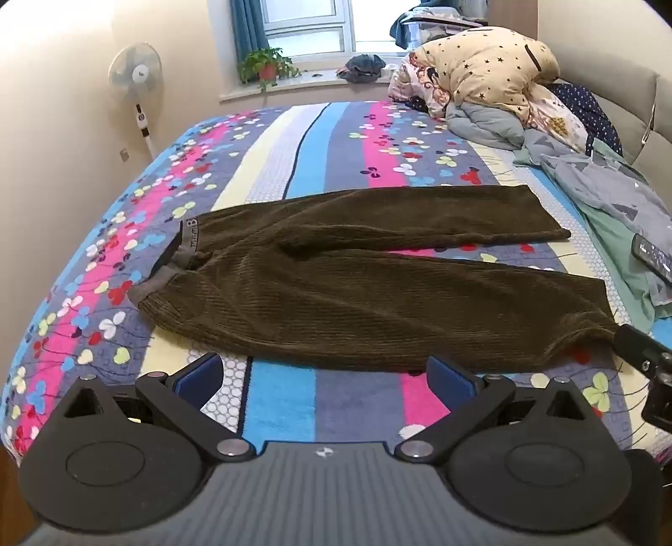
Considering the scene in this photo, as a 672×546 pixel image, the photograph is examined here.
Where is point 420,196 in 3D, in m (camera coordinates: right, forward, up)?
(0.235, 0.745, 0.214)

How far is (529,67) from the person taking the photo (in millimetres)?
809

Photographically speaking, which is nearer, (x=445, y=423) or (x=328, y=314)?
(x=445, y=423)

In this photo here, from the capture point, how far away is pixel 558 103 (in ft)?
2.677

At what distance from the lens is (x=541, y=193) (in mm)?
753

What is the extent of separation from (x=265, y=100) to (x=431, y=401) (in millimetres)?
2148

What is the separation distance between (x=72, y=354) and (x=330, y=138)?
105.4cm

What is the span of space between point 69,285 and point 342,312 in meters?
0.714

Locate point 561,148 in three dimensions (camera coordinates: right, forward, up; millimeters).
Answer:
(847, 818, 480)

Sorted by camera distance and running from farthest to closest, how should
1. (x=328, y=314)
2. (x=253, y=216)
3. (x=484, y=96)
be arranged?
(x=484, y=96)
(x=253, y=216)
(x=328, y=314)

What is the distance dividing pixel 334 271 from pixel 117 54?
2282 mm

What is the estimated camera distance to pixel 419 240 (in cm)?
59.6

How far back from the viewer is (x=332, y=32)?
2109 mm

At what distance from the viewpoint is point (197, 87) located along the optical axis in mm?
1788

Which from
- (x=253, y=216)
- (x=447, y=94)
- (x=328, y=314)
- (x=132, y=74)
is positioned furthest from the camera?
(x=132, y=74)

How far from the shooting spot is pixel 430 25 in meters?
1.482

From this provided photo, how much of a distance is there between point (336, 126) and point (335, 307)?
989mm

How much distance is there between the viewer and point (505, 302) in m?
0.472

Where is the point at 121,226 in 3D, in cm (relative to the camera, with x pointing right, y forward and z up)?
(-62.7, 79.5, 16.8)

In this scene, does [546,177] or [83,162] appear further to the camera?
[83,162]

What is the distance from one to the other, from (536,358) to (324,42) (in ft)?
9.485

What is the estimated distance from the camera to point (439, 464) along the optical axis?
5.6 centimetres

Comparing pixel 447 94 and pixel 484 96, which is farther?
pixel 447 94
